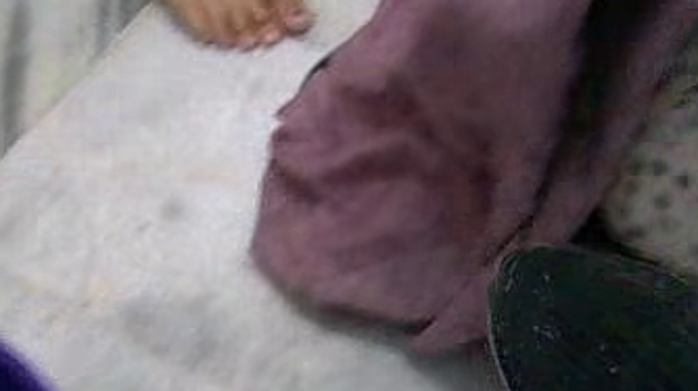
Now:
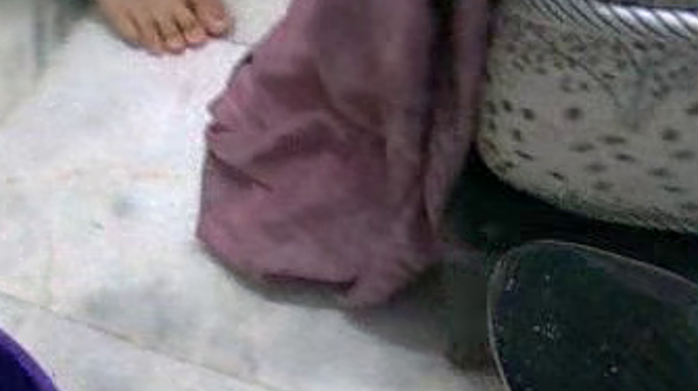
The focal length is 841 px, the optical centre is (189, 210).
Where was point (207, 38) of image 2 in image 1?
[281, 37]
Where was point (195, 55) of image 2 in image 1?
[265, 53]
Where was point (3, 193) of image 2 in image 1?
[48, 179]
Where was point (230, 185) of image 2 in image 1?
[293, 200]
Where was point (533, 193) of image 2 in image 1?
[664, 266]
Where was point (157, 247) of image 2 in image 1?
[207, 257]
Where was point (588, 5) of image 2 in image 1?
out of view
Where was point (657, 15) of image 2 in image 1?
out of view
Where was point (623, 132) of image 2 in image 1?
out of view
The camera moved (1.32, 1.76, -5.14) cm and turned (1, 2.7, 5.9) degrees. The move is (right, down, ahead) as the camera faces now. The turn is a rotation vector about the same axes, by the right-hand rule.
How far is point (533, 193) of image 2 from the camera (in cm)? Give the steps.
In image 1: (664, 266)
Lens distortion: small
Without the rotation = (664, 266) rotated by (-1, -2.7, -5.9) degrees = (617, 233)
Disparity in x = 617 - 533 = 84 px
Pixels from centre = 617 - 189 = 428 px
Depth = (focal length × move right - pixels from centre × move ahead) / disparity = (841 × 1.32 - 428 × (-5.14)) / 84 = (1110.12 - (-2199.92)) / 84 = 3310.04 / 84 = 39.4 cm
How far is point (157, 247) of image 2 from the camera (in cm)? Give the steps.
In image 1: (207, 257)
Lens distortion: small
Without the rotation = (207, 257) rotated by (-1, -2.7, -5.9) degrees = (173, 272)
Disparity in y = 272 - 247 = 25 px
Pixels from centre = 272 - 210 = 62 px
Depth = (focal length × move down - pixels from centre × move ahead) / disparity = (841 × 1.76 - 62 × (-5.14)) / 25 = (1480.16 - (-318.68)) / 25 = 1798.84 / 25 = 72.0 cm
